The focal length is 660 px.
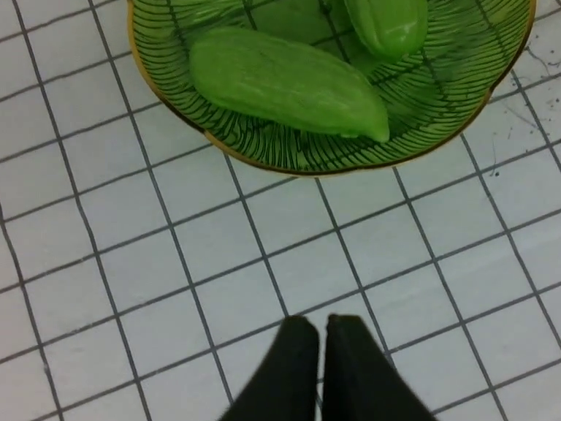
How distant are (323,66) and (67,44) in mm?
179

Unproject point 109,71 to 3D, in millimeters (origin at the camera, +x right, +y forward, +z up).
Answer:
(-111, 435, 91)

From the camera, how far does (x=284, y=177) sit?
414 millimetres

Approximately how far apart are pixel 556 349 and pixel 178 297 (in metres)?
0.23

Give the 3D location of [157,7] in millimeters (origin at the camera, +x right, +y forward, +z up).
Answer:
(-78, 420, 129)

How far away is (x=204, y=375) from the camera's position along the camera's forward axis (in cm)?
39.4

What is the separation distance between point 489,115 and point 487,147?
21 millimetres

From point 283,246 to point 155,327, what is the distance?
0.09m

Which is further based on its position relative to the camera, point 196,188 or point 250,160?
point 196,188

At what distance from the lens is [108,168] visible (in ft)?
1.38

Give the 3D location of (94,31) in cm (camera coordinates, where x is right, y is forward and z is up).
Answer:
(-12.3, 44.1, 11.8)

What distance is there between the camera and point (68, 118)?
1.412 ft

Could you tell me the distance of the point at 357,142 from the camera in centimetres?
40.8

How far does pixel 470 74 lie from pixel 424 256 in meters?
0.12

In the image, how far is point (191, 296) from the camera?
404 mm

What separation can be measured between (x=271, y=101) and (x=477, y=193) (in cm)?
14.1

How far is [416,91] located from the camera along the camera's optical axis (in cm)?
41.9

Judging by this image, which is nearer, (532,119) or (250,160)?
(250,160)

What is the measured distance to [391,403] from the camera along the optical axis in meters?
0.08

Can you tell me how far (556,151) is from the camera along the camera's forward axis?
40.9cm
